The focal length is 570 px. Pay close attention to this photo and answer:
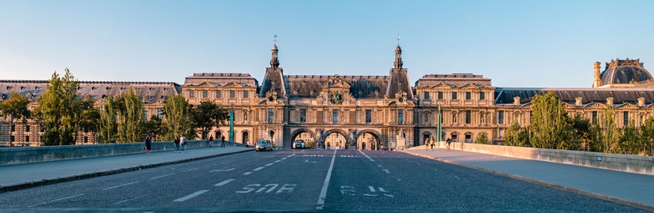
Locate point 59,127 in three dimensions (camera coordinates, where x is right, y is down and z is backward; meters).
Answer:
(-31.57, 2.45, -67.75)

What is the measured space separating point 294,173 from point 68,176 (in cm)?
914

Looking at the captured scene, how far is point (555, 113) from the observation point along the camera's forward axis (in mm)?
64188

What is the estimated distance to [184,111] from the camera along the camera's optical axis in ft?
241

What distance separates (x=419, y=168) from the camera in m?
31.8

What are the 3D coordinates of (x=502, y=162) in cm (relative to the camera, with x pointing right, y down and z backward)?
(1112, 353, -3634)

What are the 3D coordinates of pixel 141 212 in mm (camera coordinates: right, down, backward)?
(-4155, 2381, -12875)

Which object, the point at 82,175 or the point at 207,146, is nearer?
the point at 82,175

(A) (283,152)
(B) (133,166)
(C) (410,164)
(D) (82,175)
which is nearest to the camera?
(D) (82,175)

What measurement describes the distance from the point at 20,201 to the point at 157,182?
5844 mm

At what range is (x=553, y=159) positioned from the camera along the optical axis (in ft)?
115

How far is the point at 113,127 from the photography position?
229 ft

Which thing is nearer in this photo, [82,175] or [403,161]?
[82,175]

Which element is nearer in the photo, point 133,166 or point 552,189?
point 552,189

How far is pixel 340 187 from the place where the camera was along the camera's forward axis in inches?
746

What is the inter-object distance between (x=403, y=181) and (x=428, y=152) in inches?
1447

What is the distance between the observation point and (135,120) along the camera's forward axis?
6644 cm

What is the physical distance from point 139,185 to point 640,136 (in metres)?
65.3

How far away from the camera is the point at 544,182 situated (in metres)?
21.5

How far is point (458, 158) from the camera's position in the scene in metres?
43.5

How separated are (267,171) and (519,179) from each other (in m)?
11.1

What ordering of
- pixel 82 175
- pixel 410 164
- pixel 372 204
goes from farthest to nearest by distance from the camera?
1. pixel 410 164
2. pixel 82 175
3. pixel 372 204

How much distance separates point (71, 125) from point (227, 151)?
23100 mm
